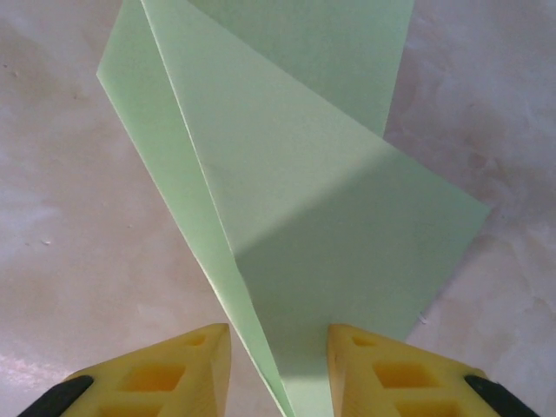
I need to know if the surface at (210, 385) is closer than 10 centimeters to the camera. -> Yes.
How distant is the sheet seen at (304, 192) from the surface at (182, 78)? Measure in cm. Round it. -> The distance is about 4 centimeters.
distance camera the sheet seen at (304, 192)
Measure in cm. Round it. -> Somewhere near 10 centimeters.
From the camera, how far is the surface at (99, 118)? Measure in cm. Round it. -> The depth is 10 centimeters.
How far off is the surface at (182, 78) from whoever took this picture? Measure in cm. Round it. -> Somewhere near 9 centimeters.
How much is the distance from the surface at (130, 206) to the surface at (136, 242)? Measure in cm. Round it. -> It's about 1 centimeter.
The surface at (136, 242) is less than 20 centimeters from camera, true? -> Yes.
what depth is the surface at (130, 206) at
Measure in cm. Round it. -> The camera is 10 centimeters from the surface at (130, 206).
